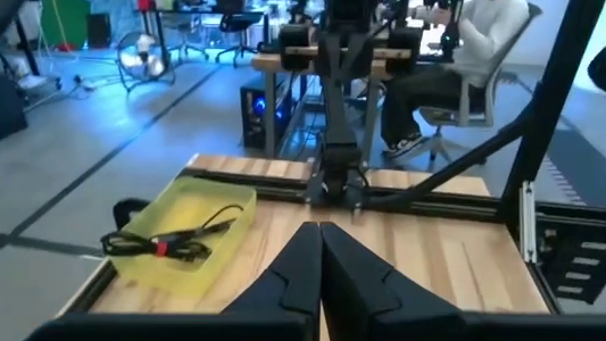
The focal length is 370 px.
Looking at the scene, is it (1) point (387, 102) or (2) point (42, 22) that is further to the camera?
(2) point (42, 22)

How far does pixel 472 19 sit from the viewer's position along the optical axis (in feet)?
6.893

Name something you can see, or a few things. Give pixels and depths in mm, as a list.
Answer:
- person [479, 26]: 2053 mm

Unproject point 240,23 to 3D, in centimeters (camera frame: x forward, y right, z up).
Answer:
(456.6, -78.1, 182.6)

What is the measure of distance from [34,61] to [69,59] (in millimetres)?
842

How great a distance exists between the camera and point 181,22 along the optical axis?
4.736 m

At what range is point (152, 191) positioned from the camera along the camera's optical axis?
2425 millimetres

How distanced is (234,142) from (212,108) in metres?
0.878

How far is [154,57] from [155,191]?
269.5cm

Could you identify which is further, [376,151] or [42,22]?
[42,22]

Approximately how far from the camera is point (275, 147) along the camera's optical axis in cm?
247.4

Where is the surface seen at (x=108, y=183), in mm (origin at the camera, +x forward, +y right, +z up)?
(2501, -1358, -91)

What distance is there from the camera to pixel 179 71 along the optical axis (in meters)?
4.933

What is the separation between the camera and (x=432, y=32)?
222.3 centimetres

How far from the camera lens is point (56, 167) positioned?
2.672m

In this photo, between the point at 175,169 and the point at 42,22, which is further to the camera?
the point at 42,22

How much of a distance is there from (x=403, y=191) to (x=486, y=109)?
174.9 cm

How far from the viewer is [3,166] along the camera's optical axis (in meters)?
2.667
